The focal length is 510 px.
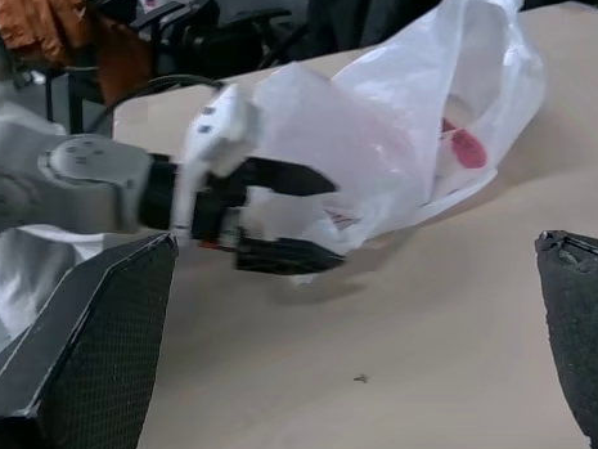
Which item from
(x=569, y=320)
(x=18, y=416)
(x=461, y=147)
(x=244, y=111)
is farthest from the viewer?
(x=461, y=147)

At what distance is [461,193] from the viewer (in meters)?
0.402

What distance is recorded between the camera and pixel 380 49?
1.700ft

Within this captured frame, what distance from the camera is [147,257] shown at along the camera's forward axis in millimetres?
85

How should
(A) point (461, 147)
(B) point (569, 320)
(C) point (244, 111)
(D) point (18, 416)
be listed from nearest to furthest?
(D) point (18, 416)
(B) point (569, 320)
(C) point (244, 111)
(A) point (461, 147)

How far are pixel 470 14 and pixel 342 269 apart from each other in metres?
0.225

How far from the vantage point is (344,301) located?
352mm

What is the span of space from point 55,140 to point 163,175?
2.91 inches

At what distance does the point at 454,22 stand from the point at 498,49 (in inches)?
1.74

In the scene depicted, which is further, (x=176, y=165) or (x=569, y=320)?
(x=176, y=165)

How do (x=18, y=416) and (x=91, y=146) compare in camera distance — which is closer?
(x=18, y=416)

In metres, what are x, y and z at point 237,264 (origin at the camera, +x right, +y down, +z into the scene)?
(-0.040, 0.026, 0.334)

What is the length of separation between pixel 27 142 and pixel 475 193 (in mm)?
337

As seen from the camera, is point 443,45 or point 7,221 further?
point 443,45

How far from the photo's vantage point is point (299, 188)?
36.5cm

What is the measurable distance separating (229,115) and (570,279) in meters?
0.244

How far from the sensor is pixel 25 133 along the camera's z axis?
32.1 centimetres

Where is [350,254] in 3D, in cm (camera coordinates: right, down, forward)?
(3.9, 2.2, 38.7)

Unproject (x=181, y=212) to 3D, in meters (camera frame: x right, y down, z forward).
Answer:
(-0.074, -0.008, 0.322)

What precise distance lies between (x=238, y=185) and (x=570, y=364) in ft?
0.871

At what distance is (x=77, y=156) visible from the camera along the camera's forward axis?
12.70 inches

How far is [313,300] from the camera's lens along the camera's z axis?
1.173 ft

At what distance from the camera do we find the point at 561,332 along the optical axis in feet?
0.290
